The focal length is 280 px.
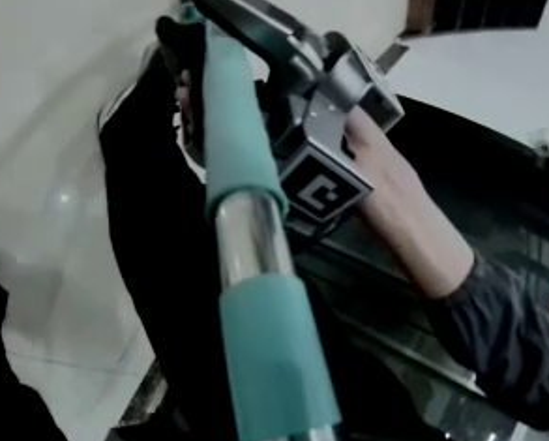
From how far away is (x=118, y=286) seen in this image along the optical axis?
0.637m

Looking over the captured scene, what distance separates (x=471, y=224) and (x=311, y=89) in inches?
47.53

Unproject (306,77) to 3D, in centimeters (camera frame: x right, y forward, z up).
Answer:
(2.0, 20.0, 10.1)

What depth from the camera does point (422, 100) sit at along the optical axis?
1.229 metres

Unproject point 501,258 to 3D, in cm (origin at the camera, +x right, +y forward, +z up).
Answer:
(93.7, 96.9, -10.1)

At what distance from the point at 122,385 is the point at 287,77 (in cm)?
89.7

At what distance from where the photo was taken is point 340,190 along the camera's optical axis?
196 mm

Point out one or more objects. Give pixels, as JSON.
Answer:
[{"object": "handle", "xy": [267, 336]}]

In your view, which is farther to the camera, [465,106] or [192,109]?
[465,106]

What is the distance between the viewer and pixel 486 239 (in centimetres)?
103.1

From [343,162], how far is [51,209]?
20.75 inches

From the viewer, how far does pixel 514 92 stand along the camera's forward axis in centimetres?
117.7

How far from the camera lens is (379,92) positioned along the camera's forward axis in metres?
0.238

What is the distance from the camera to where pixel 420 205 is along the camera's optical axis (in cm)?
22.5

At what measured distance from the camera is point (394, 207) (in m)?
0.222

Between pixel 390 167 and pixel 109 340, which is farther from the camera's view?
pixel 109 340

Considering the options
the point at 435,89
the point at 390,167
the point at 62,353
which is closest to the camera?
the point at 390,167

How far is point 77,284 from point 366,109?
0.618 m
